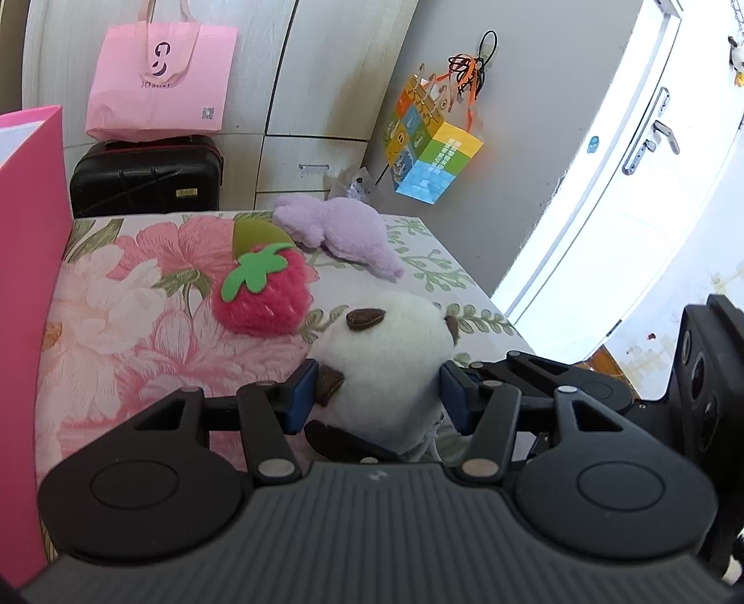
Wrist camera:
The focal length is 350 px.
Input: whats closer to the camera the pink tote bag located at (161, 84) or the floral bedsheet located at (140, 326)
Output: The floral bedsheet.
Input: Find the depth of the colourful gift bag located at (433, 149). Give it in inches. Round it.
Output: 26 in.
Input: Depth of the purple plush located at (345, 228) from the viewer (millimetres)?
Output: 284 mm.
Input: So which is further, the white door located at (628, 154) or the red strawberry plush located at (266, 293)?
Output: The white door.
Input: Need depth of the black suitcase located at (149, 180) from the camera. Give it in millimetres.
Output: 567 mm.
